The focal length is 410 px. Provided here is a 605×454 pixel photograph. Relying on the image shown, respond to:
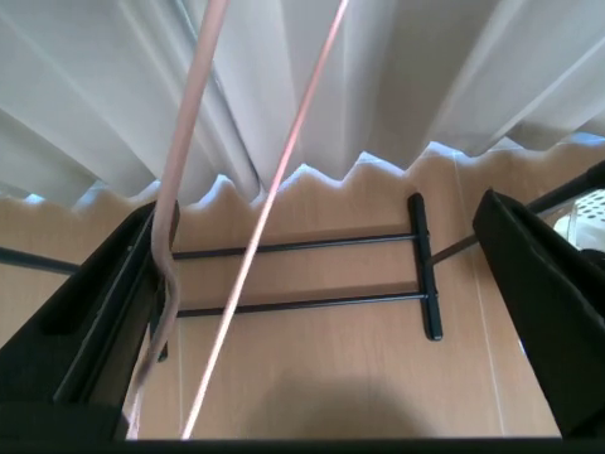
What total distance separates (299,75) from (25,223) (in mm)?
1023

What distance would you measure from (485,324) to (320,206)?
54.5 centimetres

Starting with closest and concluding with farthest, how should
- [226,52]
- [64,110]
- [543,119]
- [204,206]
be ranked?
1. [226,52]
2. [64,110]
3. [543,119]
4. [204,206]

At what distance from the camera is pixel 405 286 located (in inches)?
43.94

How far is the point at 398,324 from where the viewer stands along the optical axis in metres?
1.090

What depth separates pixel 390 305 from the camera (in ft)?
3.624

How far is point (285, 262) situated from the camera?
3.773 ft

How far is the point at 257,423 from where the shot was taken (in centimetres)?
104.3

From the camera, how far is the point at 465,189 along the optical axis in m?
1.176

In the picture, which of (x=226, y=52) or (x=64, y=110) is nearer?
(x=226, y=52)

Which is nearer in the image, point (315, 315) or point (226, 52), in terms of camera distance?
point (226, 52)

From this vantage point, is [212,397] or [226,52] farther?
[212,397]

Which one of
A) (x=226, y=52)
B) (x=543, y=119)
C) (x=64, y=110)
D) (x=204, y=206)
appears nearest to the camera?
(x=226, y=52)

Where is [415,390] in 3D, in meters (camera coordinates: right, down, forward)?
(0.286, 0.417, 1.046)

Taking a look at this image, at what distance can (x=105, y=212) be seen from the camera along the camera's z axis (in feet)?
3.969

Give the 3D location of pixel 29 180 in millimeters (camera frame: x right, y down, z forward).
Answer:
(-686, -116, 1003)

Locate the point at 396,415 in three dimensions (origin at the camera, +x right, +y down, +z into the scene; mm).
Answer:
(236, 477, 1032)

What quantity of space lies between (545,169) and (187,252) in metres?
1.052

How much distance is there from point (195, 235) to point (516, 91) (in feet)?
2.852

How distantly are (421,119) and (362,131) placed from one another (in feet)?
0.449

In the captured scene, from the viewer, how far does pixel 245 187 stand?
1.087m

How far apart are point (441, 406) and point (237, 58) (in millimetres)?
938

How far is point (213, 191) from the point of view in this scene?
121.2 centimetres
